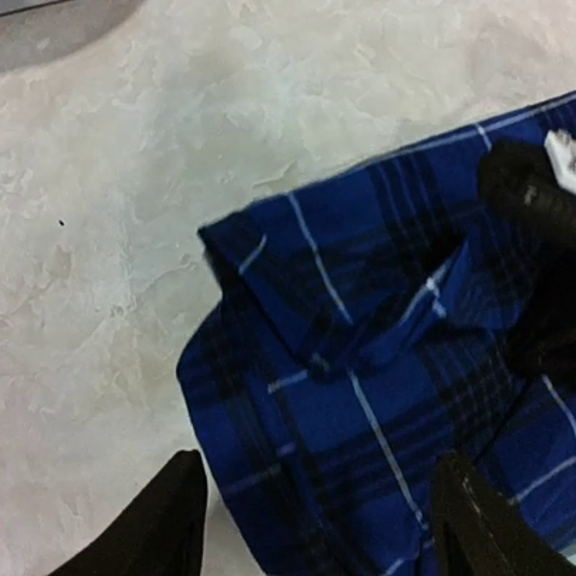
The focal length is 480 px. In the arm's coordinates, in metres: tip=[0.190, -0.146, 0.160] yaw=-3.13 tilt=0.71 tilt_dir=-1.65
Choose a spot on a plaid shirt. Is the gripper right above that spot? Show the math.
Plaid shirt: pixel (344, 363)
Going straight down, the gripper lands at: (295, 410)
Offset right in the image: about 0.023 m
Offset up in the image: about 0.024 m
Image right, in the arm's axes = (cos(yaw), sin(yaw)) = (cos(-3.13), sin(-3.13)) = (-1.000, -0.012)
Image up, in the arm's axes = (-sin(yaw), cos(yaw)) = (0.012, -1.000)
Move = offset right * image right + offset up * image up = 0.023 * (-1.000, -0.012) + 0.024 * (0.012, -1.000) = (-0.023, -0.024) m
Goal = tip + move = (0.190, -0.146) + (-0.023, -0.024) = (0.167, -0.170) m
Distance to move = sqrt((-0.023)^2 + (-0.024)^2) = 0.033 m
Lined up (within 0.02 m)? 0.033 >= 0.02, so no
